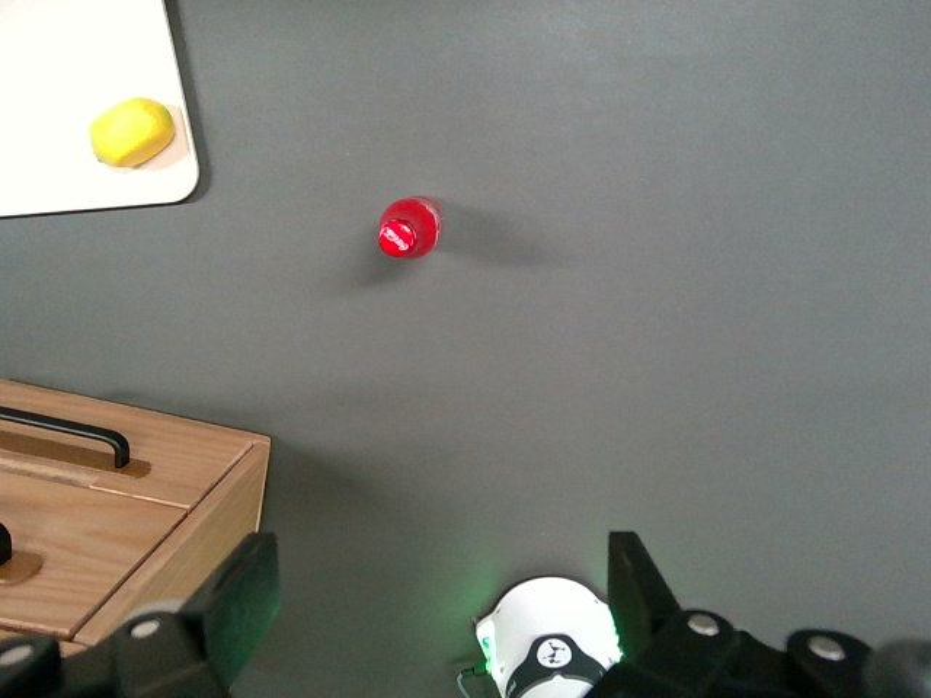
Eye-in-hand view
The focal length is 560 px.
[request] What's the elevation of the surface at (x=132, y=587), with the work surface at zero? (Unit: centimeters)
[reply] 26.7 cm.
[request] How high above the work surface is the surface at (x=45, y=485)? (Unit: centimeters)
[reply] 17.5 cm.
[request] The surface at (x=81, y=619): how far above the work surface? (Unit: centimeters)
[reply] 29.9 cm.
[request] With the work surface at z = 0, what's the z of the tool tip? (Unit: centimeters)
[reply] 46.3 cm.
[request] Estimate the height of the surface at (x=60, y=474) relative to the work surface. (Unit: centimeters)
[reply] 15.8 cm.
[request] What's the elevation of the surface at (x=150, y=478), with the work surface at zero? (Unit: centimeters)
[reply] 13.6 cm.
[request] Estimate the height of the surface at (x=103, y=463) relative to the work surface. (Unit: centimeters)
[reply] 12.9 cm.
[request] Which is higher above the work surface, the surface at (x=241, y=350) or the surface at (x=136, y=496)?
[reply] The surface at (x=136, y=496).
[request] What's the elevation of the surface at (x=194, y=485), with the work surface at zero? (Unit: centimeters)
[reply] 13.4 cm.
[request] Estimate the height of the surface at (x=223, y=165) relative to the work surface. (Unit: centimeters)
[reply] 0.0 cm.
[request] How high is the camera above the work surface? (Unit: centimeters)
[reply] 59.7 cm.
